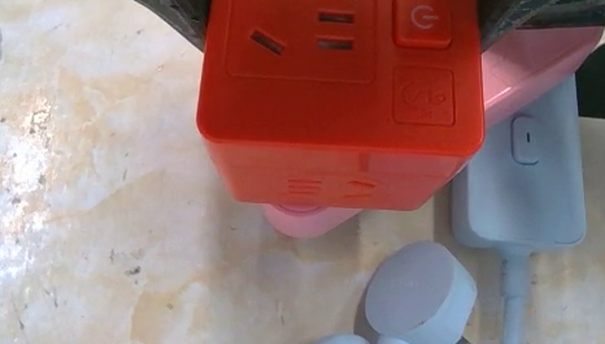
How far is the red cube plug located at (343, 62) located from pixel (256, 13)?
0.8 inches

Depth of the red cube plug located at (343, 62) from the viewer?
4.5 inches

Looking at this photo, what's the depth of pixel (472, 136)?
4.4 inches

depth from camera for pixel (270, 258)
8.1 inches

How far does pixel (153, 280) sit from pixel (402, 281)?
3.4 inches

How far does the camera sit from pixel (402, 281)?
7.9 inches

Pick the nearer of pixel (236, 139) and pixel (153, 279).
Pixel (236, 139)

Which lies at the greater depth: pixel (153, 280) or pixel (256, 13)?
Pixel (153, 280)

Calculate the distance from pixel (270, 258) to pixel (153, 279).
1.6 inches

